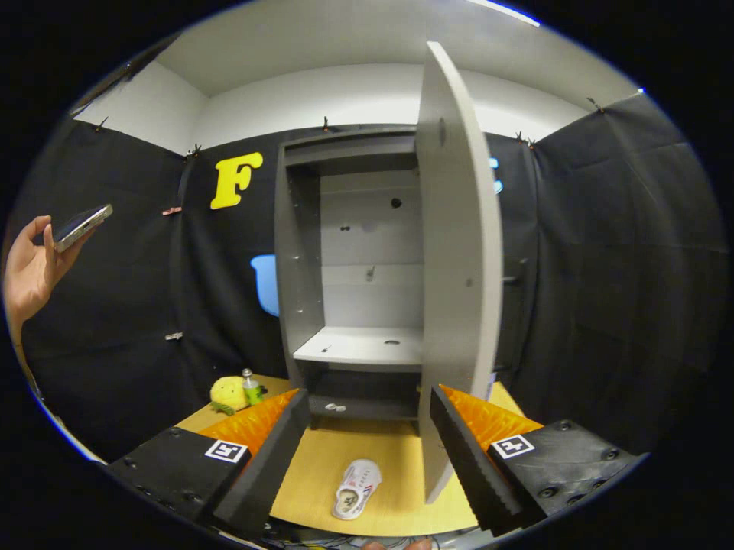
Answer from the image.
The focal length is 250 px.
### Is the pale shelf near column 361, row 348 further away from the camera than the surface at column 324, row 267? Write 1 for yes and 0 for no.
0

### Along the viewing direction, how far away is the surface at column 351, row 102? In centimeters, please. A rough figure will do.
Approximately 95 centimeters.

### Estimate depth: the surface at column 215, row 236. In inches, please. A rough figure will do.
About 38 inches.

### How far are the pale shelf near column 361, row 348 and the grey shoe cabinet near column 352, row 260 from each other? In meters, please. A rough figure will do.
That's roughly 0.34 meters.

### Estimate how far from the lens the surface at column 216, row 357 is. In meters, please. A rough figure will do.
Roughly 1.00 meters from the viewpoint.

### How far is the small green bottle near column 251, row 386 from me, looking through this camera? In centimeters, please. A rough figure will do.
66 centimeters, roughly.

